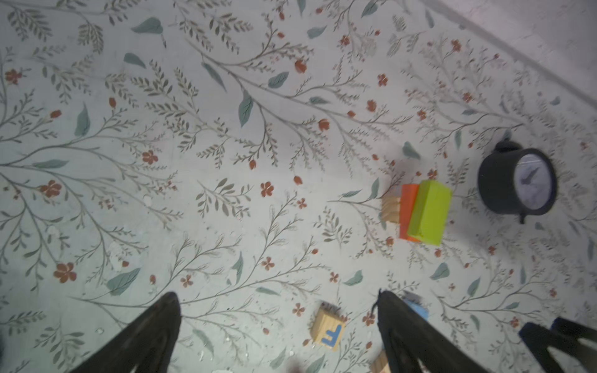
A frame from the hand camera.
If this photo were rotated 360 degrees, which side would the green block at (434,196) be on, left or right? right
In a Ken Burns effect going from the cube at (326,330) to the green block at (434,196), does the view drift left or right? right
